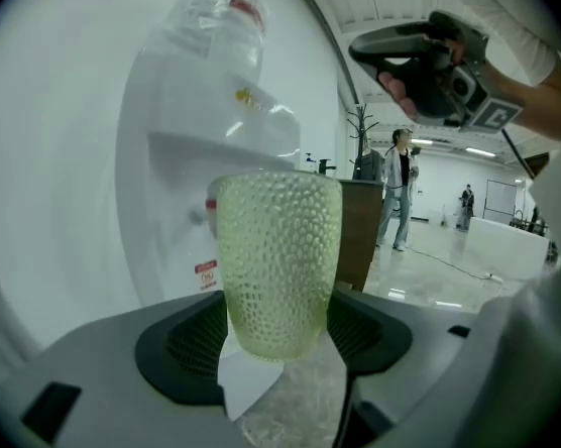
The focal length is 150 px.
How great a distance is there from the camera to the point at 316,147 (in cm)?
111.1

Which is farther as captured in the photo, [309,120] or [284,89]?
[309,120]

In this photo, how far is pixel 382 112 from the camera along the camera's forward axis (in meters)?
2.80

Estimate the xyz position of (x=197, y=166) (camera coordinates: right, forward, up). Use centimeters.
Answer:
(-9.4, 15.3, 6.5)

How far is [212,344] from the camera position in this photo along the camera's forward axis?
6.3cm

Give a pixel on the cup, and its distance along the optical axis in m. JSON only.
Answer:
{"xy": [277, 262], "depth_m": 0.063}

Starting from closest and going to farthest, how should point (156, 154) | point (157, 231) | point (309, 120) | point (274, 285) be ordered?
point (274, 285), point (156, 154), point (157, 231), point (309, 120)

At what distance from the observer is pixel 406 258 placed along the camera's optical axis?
1565 millimetres

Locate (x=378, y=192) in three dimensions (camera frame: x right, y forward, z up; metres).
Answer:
(0.442, 0.611, 0.142)

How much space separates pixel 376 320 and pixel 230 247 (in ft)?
0.22

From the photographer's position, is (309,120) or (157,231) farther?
(309,120)

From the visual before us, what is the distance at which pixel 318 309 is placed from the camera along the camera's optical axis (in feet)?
0.24

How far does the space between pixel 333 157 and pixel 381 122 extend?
361.8 cm

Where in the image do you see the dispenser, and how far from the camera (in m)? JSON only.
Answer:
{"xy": [186, 198], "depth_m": 0.158}

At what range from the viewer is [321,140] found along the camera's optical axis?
1.18 meters

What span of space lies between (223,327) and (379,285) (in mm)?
1410

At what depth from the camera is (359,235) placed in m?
0.71

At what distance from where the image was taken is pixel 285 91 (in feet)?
2.21

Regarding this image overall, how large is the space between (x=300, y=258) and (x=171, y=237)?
160 millimetres
